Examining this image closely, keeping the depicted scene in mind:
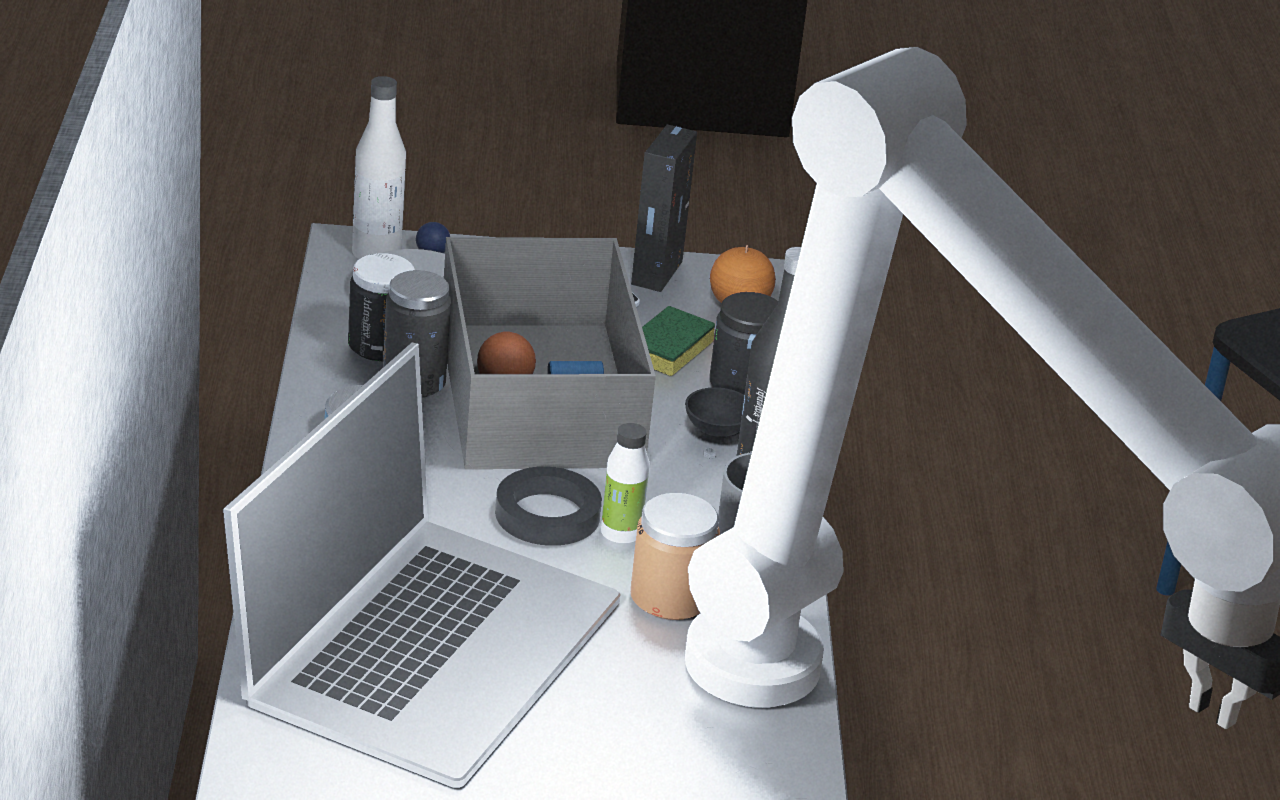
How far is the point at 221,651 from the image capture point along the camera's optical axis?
12.499 ft

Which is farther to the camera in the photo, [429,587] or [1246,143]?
[1246,143]

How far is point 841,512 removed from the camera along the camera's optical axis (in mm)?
4234

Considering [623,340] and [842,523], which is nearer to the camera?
[623,340]

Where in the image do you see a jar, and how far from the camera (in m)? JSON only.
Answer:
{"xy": [419, 323], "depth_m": 3.035}

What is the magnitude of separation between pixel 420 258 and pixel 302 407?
13.59 inches

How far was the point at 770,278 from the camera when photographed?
10.803 ft

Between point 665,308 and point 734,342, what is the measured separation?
17.5 centimetres

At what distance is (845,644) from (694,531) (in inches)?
49.48

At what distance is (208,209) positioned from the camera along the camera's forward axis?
4852 millimetres

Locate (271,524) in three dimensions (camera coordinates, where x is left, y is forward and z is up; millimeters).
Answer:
(346, 2574, -117)

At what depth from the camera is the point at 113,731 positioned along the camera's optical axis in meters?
2.960

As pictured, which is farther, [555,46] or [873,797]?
[555,46]

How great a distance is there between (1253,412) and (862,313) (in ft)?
7.549

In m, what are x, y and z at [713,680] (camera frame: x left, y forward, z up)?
(-0.072, 2.679, -0.275)

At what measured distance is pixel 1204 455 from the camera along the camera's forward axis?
87.12 inches

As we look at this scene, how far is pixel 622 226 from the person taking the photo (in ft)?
16.194

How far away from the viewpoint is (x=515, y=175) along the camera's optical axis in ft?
16.609
